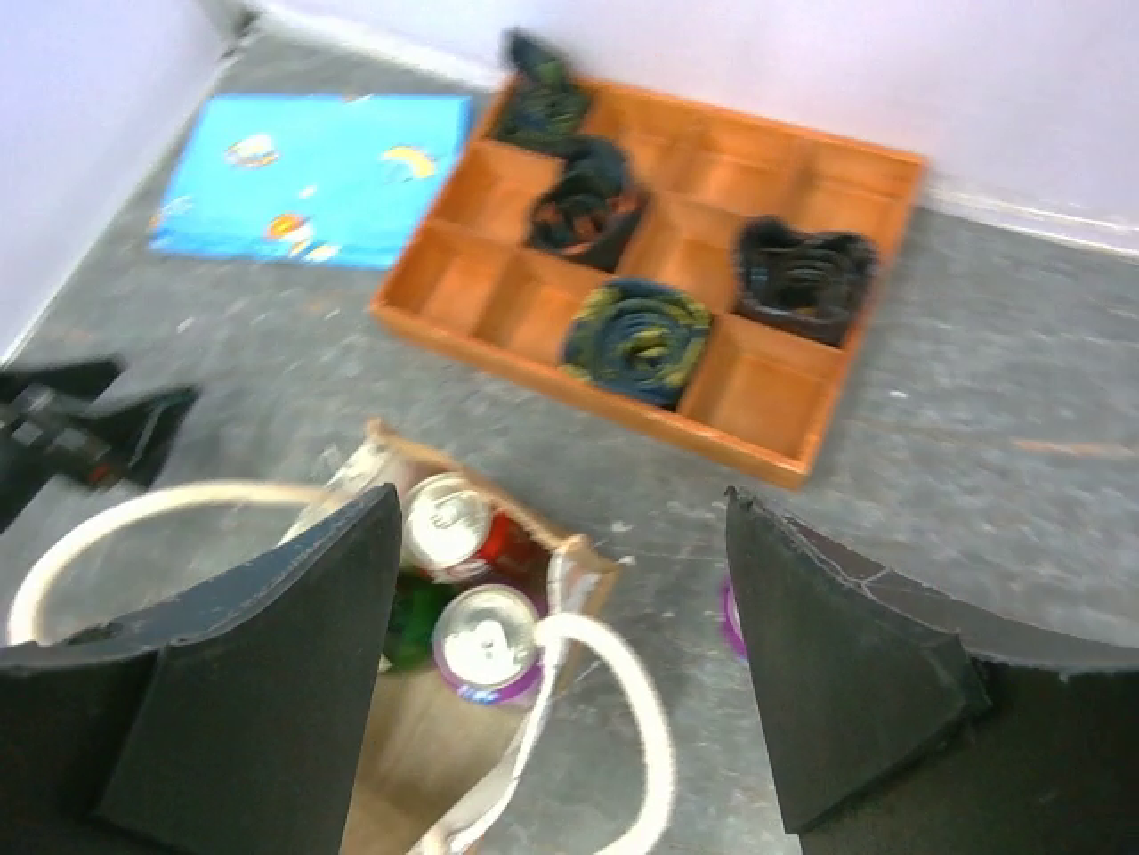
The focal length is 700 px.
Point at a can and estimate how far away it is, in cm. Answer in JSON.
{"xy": [484, 633], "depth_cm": 36.7}
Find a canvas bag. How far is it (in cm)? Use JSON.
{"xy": [445, 757], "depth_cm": 45.5}
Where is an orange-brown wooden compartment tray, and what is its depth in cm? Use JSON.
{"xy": [488, 301], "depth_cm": 52.9}
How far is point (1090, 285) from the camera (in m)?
0.494
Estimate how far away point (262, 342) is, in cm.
60.0
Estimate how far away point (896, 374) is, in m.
0.496
